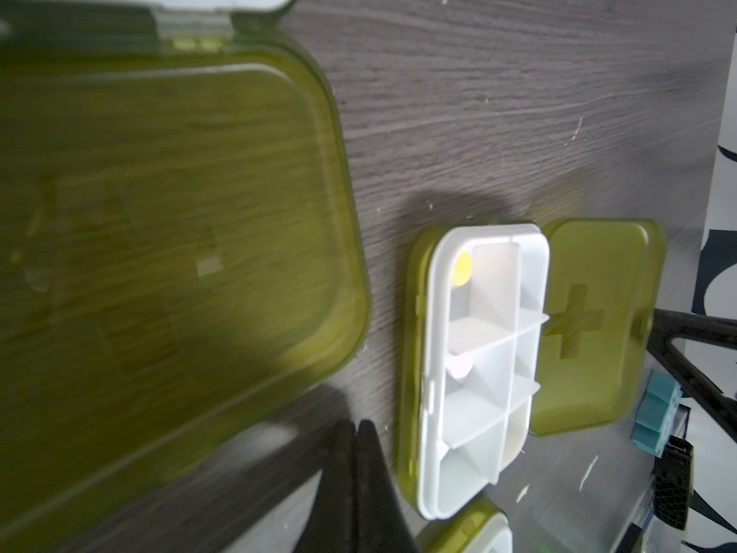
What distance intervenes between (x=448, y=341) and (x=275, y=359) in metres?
0.052

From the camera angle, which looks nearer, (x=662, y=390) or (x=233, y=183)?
(x=233, y=183)

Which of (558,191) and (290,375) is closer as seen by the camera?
(290,375)

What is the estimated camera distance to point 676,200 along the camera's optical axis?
295 mm

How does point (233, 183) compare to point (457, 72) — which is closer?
point (233, 183)

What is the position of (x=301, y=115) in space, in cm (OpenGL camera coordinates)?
(-1.5, 3.4, -6.8)

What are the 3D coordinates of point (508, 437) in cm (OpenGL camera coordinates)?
(5.3, -5.7, -12.4)

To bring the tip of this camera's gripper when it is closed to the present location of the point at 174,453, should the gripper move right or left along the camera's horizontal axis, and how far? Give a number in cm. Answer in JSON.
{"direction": "left", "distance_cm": 3.6}

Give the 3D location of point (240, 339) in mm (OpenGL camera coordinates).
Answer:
(-30, -14, -70)

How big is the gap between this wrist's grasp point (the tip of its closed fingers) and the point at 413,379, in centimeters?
2.7

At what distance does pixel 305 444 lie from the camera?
9.0 cm

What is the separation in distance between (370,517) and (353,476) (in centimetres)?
1.1

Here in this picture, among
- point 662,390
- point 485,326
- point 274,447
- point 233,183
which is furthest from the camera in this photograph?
point 662,390

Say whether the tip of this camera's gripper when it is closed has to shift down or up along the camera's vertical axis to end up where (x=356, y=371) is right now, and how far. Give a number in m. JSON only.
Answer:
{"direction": "up", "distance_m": 0.020}

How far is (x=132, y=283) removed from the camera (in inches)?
2.16

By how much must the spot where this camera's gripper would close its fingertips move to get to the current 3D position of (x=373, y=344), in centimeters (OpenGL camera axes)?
(0.8, 2.7, -0.3)

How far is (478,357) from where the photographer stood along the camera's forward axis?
111mm

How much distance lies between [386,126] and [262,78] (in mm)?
35

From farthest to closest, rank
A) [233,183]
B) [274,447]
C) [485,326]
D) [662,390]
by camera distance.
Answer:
[662,390] → [485,326] → [274,447] → [233,183]

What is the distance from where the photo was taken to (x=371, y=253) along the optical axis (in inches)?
3.61

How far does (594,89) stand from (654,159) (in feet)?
0.401

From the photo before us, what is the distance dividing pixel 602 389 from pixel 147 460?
0.178 metres

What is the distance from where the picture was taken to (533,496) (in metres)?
0.203

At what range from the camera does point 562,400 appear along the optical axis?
0.478 ft

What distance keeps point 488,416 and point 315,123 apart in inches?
3.97

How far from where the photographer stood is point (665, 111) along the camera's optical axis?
0.771 ft

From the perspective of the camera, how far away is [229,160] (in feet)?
0.201
